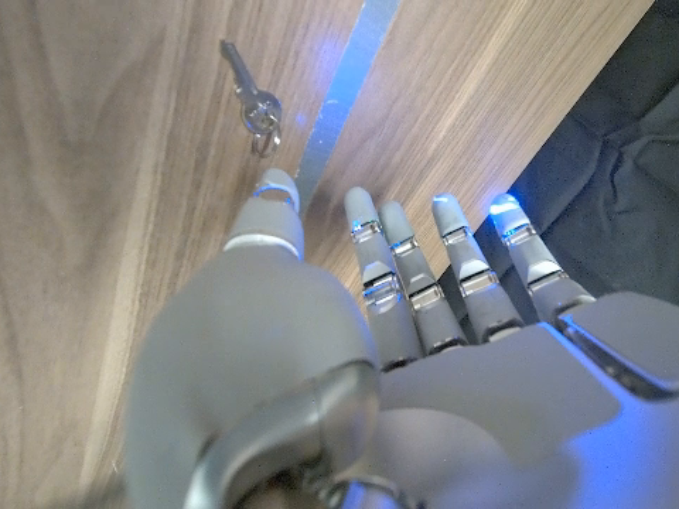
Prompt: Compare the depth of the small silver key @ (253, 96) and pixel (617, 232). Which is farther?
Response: pixel (617, 232)

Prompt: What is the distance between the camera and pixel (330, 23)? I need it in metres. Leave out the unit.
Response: 0.151

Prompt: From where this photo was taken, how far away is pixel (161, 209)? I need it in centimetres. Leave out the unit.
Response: 17.3

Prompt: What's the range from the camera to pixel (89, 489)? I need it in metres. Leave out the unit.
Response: 0.312

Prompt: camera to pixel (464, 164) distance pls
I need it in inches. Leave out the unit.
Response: 10.9

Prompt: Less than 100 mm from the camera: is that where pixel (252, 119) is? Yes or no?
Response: no

